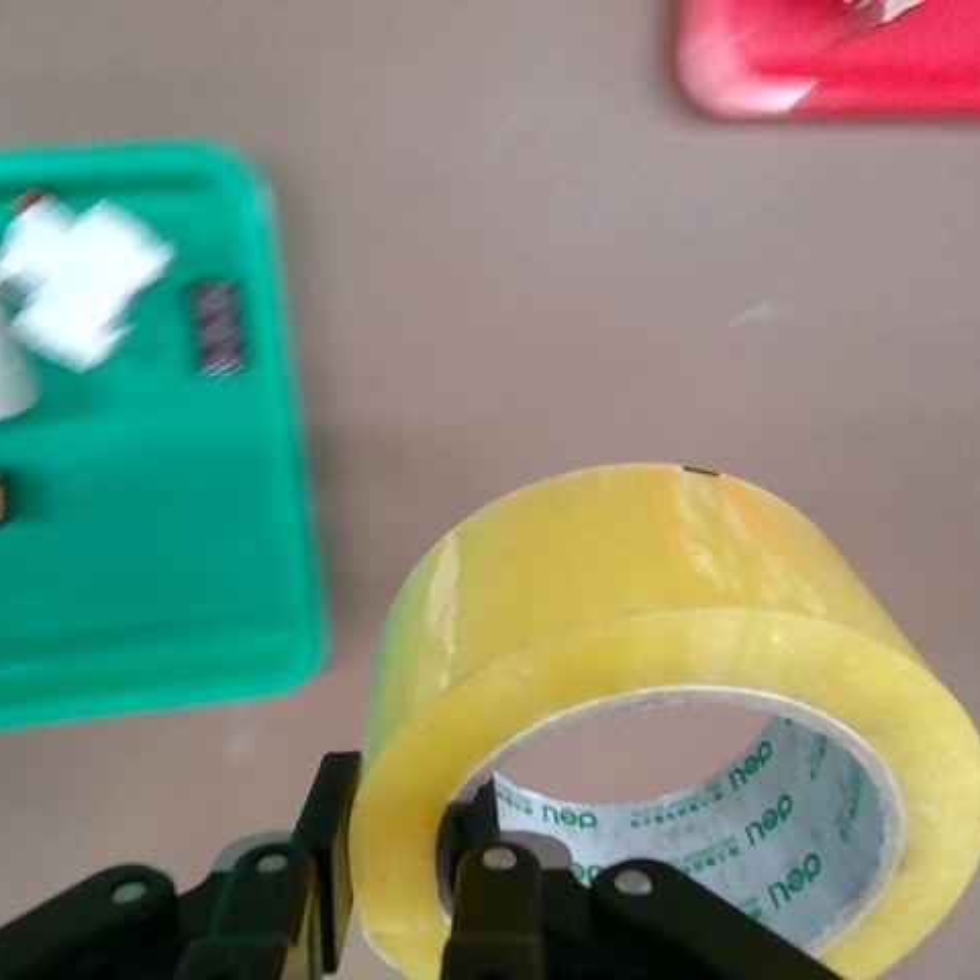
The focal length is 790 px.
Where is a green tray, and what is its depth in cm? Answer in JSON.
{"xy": [150, 580], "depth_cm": 50.8}
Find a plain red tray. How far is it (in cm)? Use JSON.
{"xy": [752, 56], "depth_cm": 44.5}
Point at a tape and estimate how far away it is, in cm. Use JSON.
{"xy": [611, 586], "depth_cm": 11.7}
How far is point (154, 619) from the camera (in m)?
0.52
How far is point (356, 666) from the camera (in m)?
0.55
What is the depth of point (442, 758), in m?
0.12
